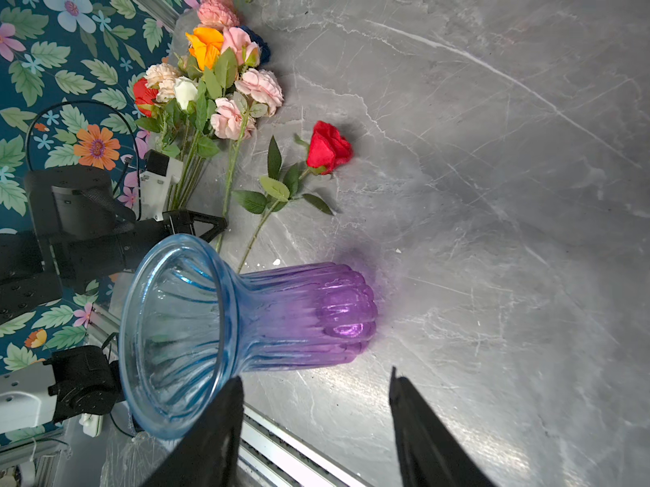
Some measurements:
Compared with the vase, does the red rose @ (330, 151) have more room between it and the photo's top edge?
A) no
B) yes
A
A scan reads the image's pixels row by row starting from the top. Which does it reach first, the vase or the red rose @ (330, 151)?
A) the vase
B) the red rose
B
